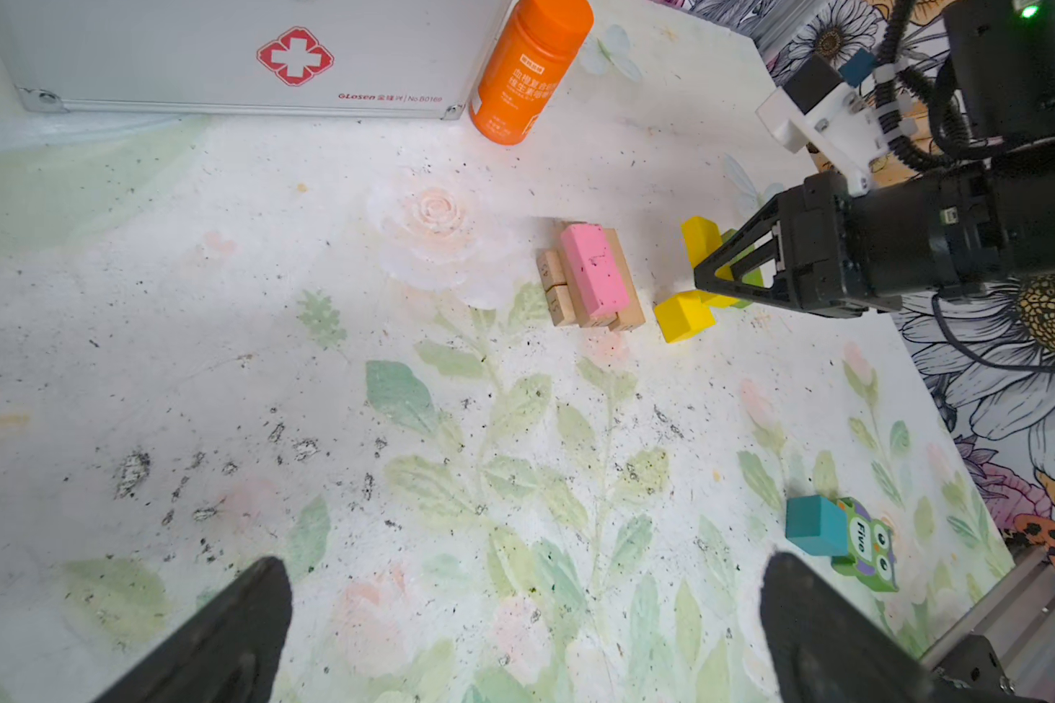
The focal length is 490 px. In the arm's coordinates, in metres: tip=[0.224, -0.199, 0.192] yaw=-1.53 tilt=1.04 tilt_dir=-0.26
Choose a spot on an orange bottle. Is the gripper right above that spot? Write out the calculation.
Orange bottle: at (549, 26)
Going straight down, the gripper lands at: (356, 597)
Gap right in the picture ≈ 0.054 m
Gap up in the picture ≈ 0.303 m
Picture right, in the arm's axes = (cos(yaw), sin(yaw)) = (cos(-1.53), sin(-1.53)) = (0.041, -0.999)
Picture up, in the arm's axes = (-sin(yaw), cos(yaw)) = (0.999, 0.041)
Move = gap right × picture right + gap up × picture up = 0.054 × (0.041, -0.999) + 0.303 × (0.999, 0.041) = (0.305, -0.042) m
New position = tip + move = (0.224, -0.199) + (0.305, -0.042) = (0.529, -0.241) m
Length of the move = √(0.305² + (-0.042)²) = 0.308 m
Lined up (within 0.02 m)? 0.308 ≥ 0.02, so no
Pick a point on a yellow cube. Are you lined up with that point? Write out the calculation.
Yellow cube: at (683, 314)
Going straight down, the gripper lands at: (356, 597)
Gap right in the picture ≈ 0.214 m
Gap up in the picture ≈ 0.178 m
Picture right, in the arm's axes = (cos(yaw), sin(yaw)) = (cos(-1.53), sin(-1.53)) = (0.041, -0.999)
Picture up, in the arm's axes = (-sin(yaw), cos(yaw)) = (0.999, 0.041)
Move = gap right × picture right + gap up × picture up = 0.214 × (0.041, -0.999) + 0.178 × (0.999, 0.041) = (0.187, -0.206) m
New position = tip + move = (0.224, -0.199) + (0.187, -0.206) = (0.411, -0.405) m
Length of the move = √(0.187² + (-0.206)²) = 0.278 m
Lined up (within 0.02 m)? 0.278 ≥ 0.02, so no
